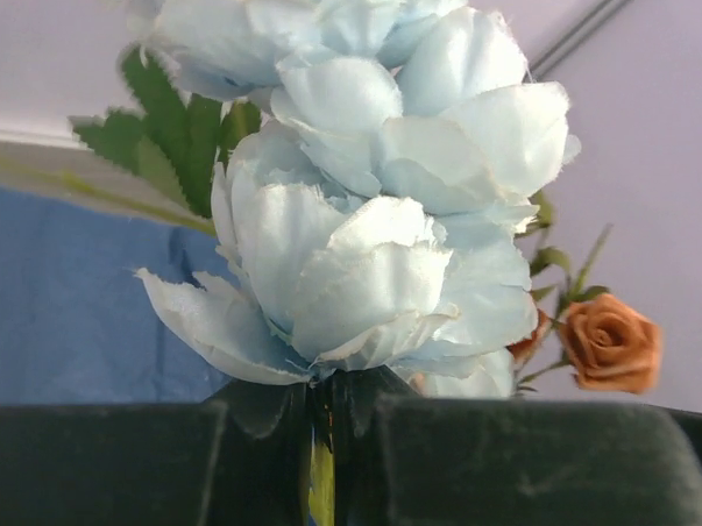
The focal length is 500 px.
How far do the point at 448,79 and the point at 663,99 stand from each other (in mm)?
815

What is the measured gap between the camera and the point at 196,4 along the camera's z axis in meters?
0.091

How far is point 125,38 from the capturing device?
1.748 ft

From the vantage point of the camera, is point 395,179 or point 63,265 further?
point 63,265

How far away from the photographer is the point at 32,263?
507 mm

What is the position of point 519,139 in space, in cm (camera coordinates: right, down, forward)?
(3.1, -2.3, 9.5)

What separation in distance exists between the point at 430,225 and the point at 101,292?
0.527m

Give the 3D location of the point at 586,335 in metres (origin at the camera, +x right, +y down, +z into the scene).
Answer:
(0.115, 0.036, 0.252)

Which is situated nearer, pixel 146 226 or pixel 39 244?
pixel 39 244

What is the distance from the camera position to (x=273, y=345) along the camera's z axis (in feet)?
0.317

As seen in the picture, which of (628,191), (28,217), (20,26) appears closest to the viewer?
(20,26)

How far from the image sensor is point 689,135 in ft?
2.390

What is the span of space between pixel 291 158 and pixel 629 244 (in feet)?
2.672

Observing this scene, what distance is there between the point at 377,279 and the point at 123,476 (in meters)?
0.059

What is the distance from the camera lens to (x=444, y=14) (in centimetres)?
9.8

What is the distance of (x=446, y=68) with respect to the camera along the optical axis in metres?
0.096

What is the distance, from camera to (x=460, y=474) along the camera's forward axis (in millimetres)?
31

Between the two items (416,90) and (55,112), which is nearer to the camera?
(416,90)

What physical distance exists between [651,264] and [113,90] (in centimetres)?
78.1

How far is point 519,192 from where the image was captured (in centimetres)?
9.7

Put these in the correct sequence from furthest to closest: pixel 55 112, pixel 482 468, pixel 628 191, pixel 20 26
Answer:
pixel 628 191
pixel 55 112
pixel 20 26
pixel 482 468

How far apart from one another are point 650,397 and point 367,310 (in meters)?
0.838

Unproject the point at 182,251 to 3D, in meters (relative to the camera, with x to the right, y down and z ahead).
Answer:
(-0.208, -0.014, 0.608)
